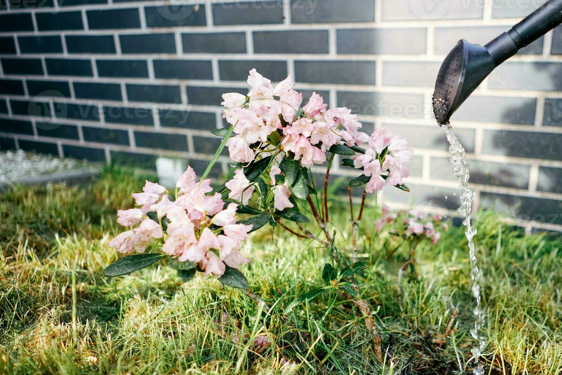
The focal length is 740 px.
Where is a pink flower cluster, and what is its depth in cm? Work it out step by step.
Location: (301, 136)
Edge pixels: (225, 119), (408, 159)
Apparent size = sqrt((408 - 225)^2 + (159 - 119)^2) = 187 px
Real size ≈ 21.7 cm
Depth = focal length * real size / apparent size = 740 * 21.7 / 187 = 85.9 cm
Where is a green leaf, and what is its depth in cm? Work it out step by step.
Location: (131, 264)
Edge pixels: (103, 272), (163, 255)
Apparent size = sqrt((163 - 103)^2 + (272 - 255)^2) = 62 px
Real size ≈ 7.1 cm
Depth = focal length * real size / apparent size = 740 * 7.1 / 62 = 84.7 cm
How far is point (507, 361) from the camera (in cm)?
97.3
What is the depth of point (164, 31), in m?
1.567
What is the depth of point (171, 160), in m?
1.681
